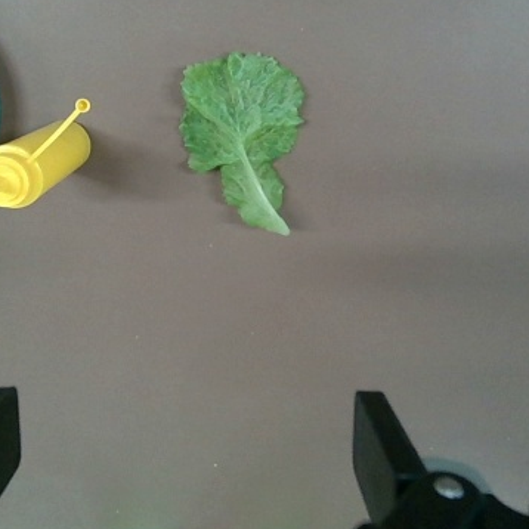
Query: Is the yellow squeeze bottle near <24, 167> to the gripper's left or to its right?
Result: left
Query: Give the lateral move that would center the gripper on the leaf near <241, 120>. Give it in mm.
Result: right by 25 mm
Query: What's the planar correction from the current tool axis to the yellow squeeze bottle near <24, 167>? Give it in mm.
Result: left by 131 mm, up by 52 mm
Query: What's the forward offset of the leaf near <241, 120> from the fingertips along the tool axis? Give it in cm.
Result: roughly 36.6 cm
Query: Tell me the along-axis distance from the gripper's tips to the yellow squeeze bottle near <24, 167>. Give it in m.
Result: roughly 0.247 m
